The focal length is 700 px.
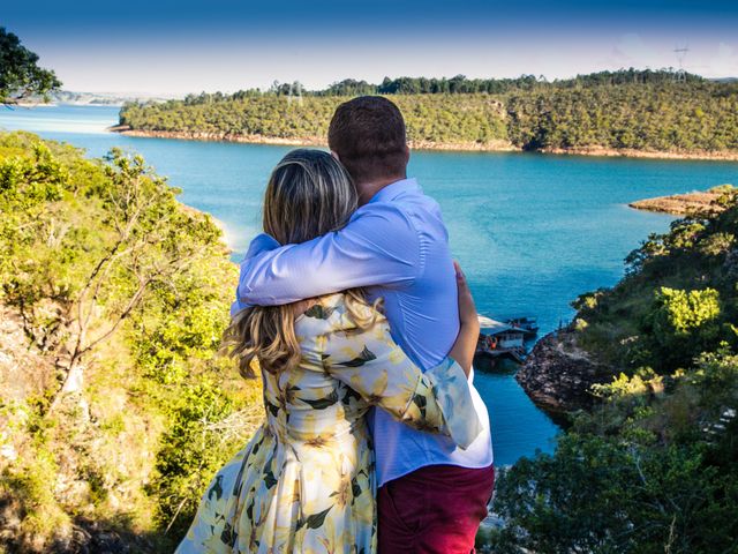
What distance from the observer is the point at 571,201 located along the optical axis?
203ft

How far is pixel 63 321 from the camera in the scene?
350 inches

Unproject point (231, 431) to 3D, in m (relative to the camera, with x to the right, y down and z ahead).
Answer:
(-1.72, 1.92, 8.67)

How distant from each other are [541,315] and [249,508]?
30993mm

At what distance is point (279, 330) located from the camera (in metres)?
1.47

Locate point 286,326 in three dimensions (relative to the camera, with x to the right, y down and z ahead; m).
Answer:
(-0.17, 0.10, 1.46)

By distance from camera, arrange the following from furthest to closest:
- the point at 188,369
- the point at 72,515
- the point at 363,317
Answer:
the point at 188,369 → the point at 72,515 → the point at 363,317

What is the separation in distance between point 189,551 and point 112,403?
771cm

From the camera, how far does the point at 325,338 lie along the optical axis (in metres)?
1.45

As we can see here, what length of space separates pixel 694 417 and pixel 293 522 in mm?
15479

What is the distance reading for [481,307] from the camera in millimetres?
31734

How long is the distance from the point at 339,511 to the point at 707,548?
6750 mm

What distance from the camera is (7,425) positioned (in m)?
6.20

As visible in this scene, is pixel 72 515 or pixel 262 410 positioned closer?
pixel 72 515

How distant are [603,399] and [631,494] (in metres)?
13.3

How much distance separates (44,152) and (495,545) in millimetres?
7015

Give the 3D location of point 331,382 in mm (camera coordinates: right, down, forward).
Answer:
(-81, 229, 1509)

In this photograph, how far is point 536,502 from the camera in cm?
819

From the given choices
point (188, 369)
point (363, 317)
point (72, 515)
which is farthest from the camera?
point (188, 369)

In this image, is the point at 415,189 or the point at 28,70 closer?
the point at 415,189

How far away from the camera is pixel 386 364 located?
1.43 meters

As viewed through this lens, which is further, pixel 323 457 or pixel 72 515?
pixel 72 515

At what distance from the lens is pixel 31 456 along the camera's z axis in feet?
23.0
